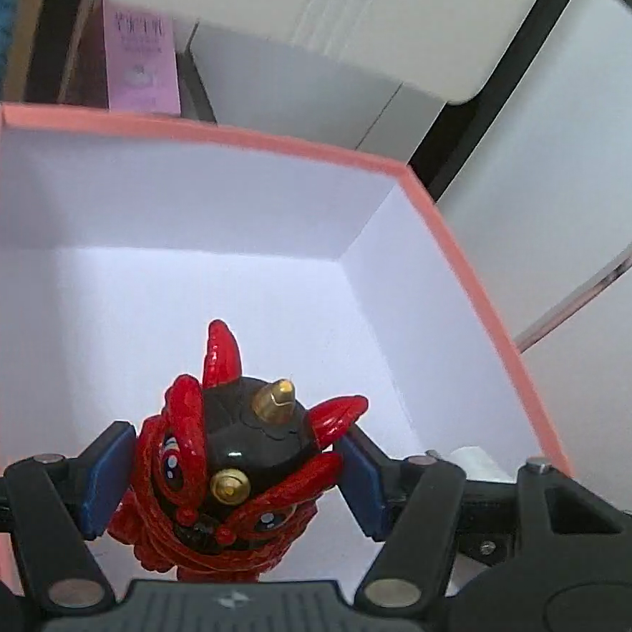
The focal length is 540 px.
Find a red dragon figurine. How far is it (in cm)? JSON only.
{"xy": [235, 465], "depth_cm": 12.2}
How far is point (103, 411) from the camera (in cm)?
30.4
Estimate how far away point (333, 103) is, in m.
0.64
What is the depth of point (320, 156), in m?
0.36
